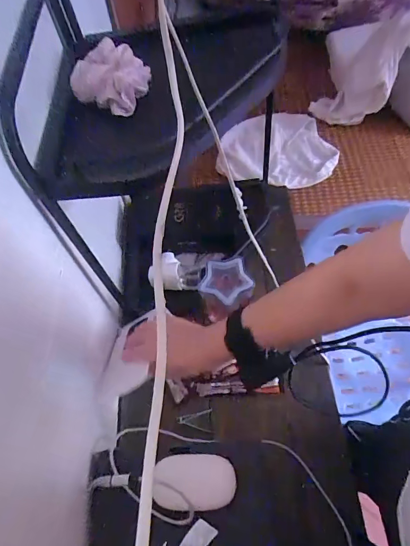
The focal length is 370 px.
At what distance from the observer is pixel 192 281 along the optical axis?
0.671 metres

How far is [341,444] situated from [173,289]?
1.198 ft

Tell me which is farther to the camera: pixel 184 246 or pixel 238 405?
pixel 184 246

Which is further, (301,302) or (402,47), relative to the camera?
(402,47)

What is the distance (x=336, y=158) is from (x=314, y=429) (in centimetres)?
86.2

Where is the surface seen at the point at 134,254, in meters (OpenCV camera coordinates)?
(-0.137, -0.036, 0.723)

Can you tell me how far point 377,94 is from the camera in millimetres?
1101

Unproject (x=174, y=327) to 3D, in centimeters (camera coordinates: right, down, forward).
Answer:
(-4.0, 7.1, 48.9)

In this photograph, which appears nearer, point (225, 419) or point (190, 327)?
point (190, 327)

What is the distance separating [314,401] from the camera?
1.967ft

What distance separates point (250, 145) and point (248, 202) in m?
0.572

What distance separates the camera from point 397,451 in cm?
54.7

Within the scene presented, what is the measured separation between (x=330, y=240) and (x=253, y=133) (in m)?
0.546

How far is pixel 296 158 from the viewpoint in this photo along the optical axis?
1.159m

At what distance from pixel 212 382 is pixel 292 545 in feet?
0.778

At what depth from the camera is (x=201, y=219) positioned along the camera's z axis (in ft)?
2.267

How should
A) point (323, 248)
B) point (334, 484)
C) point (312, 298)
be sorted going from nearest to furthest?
point (312, 298)
point (334, 484)
point (323, 248)

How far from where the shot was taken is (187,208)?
26.77 inches

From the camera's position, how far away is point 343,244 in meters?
0.832

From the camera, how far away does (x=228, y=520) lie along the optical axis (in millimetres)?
472

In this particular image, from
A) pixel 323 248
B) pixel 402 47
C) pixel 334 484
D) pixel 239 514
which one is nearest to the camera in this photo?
pixel 239 514

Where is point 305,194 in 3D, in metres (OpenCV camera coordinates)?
(0.299, -0.233, 1.112)

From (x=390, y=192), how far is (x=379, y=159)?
116 millimetres
